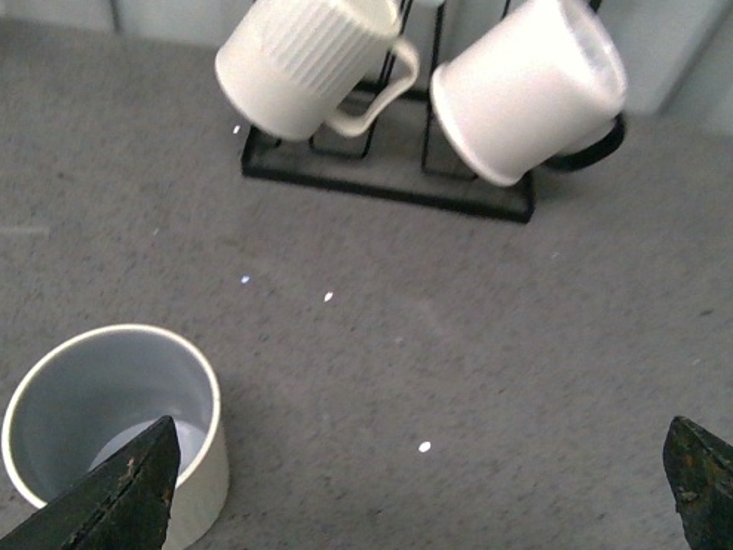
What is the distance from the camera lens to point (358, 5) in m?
0.349

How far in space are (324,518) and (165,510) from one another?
0.764ft

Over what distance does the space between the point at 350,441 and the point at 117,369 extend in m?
0.132

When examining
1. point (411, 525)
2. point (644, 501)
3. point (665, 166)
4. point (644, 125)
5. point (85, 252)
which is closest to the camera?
point (411, 525)

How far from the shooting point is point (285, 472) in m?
0.316

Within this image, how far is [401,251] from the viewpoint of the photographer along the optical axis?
42.2cm

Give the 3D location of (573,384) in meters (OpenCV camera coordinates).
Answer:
(0.131, 0.070, 0.372)

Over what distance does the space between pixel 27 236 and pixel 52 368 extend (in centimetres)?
18.4

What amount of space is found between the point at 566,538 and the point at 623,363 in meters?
0.128

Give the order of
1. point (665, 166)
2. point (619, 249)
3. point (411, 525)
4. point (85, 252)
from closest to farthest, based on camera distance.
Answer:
1. point (411, 525)
2. point (85, 252)
3. point (619, 249)
4. point (665, 166)

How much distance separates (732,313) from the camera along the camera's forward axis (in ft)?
1.401

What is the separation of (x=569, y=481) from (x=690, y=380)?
0.122 metres

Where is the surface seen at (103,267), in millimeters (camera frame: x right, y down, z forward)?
(-171, -5, 382)

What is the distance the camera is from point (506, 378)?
369 mm

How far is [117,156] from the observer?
0.444 meters

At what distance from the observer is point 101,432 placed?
0.301 metres

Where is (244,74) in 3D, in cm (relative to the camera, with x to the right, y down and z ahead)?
(-7.6, -12.3, 36.9)

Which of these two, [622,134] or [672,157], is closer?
[622,134]

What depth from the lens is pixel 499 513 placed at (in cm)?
31.7

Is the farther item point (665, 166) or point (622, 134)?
point (665, 166)

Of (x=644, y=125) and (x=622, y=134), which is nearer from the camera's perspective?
(x=622, y=134)

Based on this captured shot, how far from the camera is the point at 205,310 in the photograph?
37.2 centimetres

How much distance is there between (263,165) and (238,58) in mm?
97
